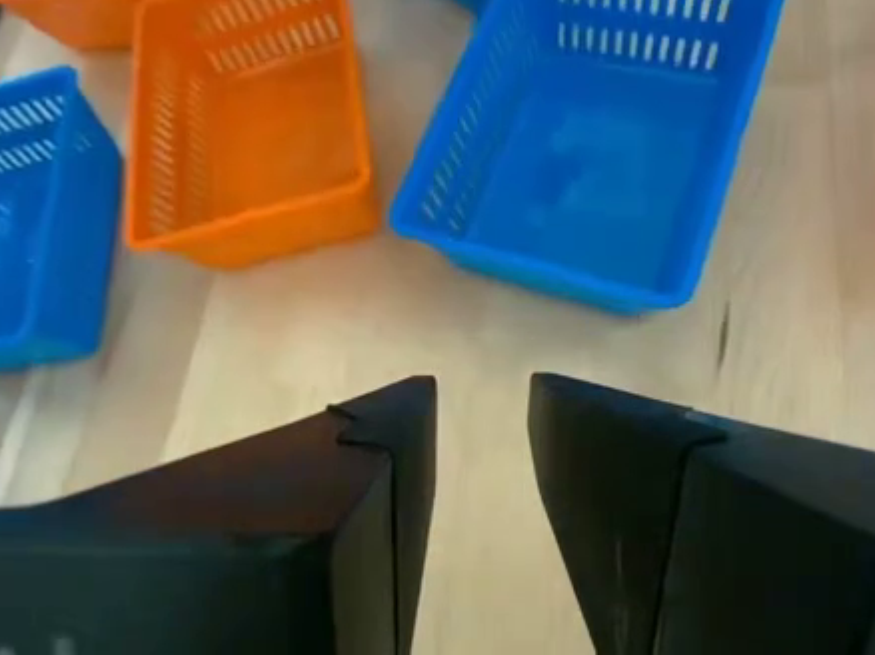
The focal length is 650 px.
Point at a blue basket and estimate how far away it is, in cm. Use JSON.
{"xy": [594, 136], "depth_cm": 31.8}
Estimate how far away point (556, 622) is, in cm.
23.9
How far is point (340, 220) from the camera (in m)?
0.296
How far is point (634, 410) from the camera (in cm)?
7.7
